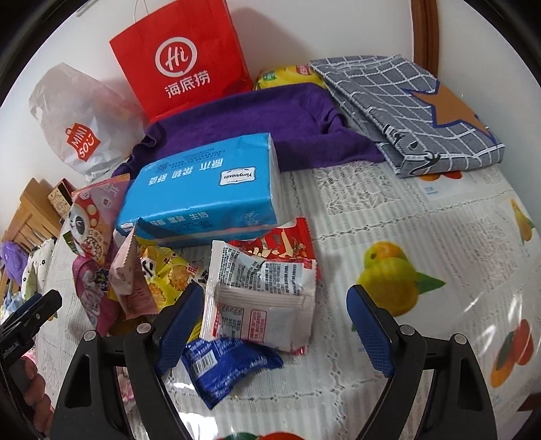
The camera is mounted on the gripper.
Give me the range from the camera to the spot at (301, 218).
17.0 centimetres
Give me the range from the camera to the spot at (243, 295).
11.9 centimetres
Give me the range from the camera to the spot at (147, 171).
18.1 centimetres
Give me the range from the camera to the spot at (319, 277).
15.3 centimetres
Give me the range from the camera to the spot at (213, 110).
33.7 centimetres
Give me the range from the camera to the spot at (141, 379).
4.1 centimetres
